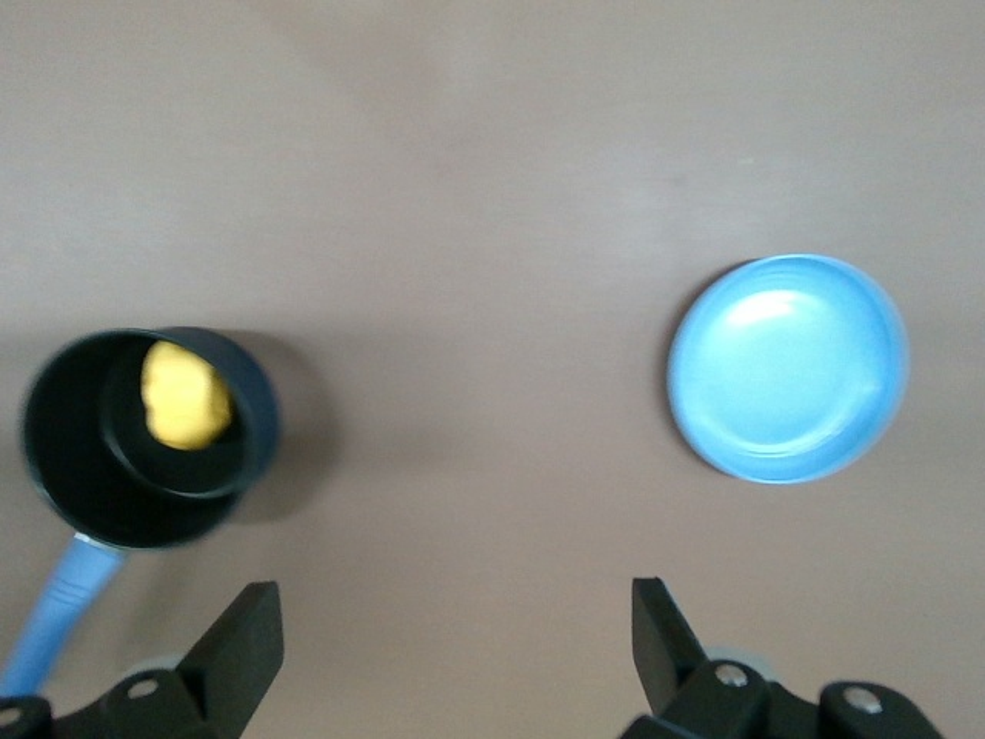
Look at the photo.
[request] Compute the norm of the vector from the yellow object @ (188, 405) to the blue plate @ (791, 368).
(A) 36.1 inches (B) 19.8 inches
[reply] B
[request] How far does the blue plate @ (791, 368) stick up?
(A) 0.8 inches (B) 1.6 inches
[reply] A
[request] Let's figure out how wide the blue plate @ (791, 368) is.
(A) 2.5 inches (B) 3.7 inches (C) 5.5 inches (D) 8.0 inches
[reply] D
